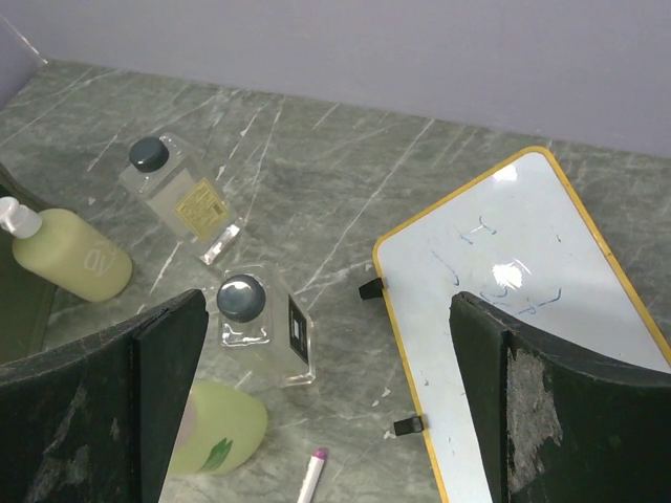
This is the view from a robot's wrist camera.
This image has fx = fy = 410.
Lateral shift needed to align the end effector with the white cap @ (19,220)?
left: 32.3cm
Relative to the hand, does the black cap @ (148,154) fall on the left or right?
left
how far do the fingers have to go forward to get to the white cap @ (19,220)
19.9cm
